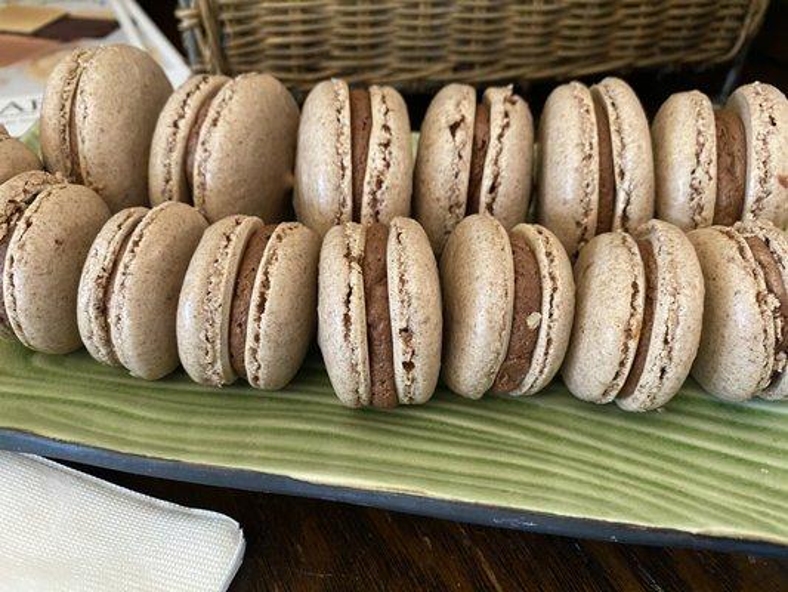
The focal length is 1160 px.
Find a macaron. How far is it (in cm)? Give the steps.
Location: (380, 313)
Edge pixels: (374, 224), (385, 406)
Apparent size = sqrt((385 - 374)^2 + (406 - 224)^2) = 182 px
Actual size: about 4.4 cm
Distance = focal length * actual size / apparent size = 1160 * 4.4 / 182 = 28.0 cm
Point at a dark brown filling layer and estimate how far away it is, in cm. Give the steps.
Location: (379, 317)
Edge pixels: (373, 224), (383, 406)
Apparent size = sqrt((383 - 373)^2 + (406 - 224)^2) = 182 px
Actual size: about 4.5 cm
Distance = focal length * actual size / apparent size = 1160 * 4.5 / 182 = 28.7 cm
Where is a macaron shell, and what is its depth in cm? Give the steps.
Location: (670, 317)
Edge pixels: (660, 406), (679, 228)
Apparent size = sqrt((679 - 660)^2 + (406 - 228)^2) = 179 px
Actual size: about 4.3 cm
Distance = focal length * actual size / apparent size = 1160 * 4.3 / 179 = 27.9 cm
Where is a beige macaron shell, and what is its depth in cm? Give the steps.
Location: (414, 311)
Edge pixels: (407, 218), (419, 403)
Apparent size = sqrt((419 - 407)^2 + (403 - 218)^2) = 185 px
Actual size: about 4.5 cm
Distance = focal length * actual size / apparent size = 1160 * 4.5 / 185 = 28.2 cm
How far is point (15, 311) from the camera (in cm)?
29.9
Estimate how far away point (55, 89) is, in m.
0.327
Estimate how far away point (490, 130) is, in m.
0.316
